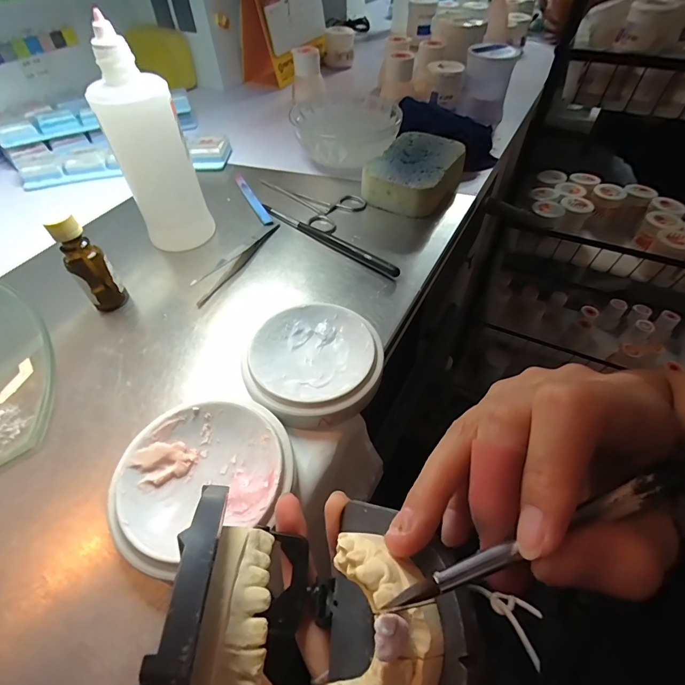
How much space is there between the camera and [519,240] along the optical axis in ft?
2.310

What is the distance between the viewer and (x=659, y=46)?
50.0cm

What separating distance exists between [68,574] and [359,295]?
0.246 meters

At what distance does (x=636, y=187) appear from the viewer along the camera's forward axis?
0.731 m

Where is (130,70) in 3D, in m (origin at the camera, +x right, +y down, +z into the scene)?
(-0.146, -0.187, 0.264)

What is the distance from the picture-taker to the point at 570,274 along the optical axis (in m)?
0.930

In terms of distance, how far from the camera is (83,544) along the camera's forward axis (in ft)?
0.637

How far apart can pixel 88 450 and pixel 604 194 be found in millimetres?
897

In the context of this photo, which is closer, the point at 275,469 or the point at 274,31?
the point at 275,469

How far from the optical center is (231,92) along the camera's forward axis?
612mm

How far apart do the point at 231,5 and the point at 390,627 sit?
2.467 ft

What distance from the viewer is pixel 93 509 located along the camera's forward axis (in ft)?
0.676

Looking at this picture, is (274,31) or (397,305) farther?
(274,31)

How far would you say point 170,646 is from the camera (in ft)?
0.253

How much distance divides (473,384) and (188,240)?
870mm

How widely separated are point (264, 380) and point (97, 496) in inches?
4.28

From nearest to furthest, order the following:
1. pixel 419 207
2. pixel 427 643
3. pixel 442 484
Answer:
1. pixel 427 643
2. pixel 442 484
3. pixel 419 207

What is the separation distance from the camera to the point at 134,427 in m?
0.236

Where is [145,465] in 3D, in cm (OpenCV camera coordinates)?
(-10.3, 6.5, 20.2)

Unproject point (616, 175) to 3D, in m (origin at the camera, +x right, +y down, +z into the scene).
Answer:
(0.702, -0.427, 0.984)

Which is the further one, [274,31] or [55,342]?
[274,31]

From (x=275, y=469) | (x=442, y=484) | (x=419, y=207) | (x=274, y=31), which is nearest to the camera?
(x=442, y=484)

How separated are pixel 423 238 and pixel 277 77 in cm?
44.2
